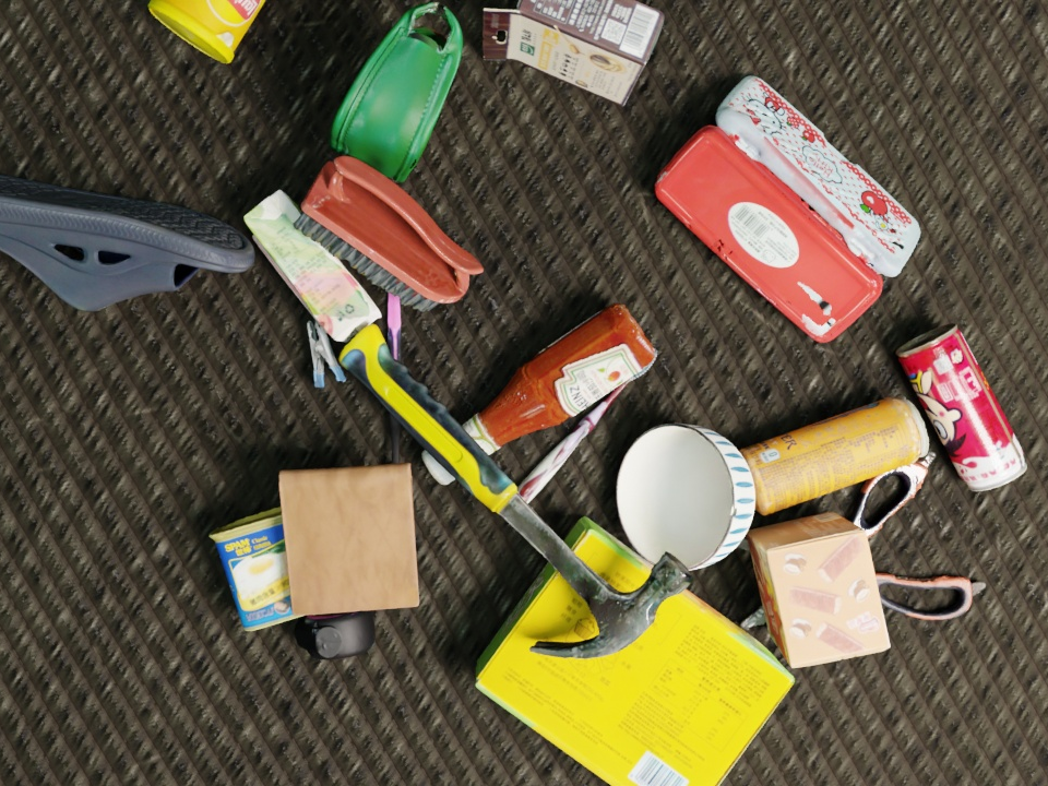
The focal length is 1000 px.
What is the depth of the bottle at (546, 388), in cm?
81.4
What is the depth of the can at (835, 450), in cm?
82.6
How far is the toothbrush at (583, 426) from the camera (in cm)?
83.6
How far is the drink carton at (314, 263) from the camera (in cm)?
80.5
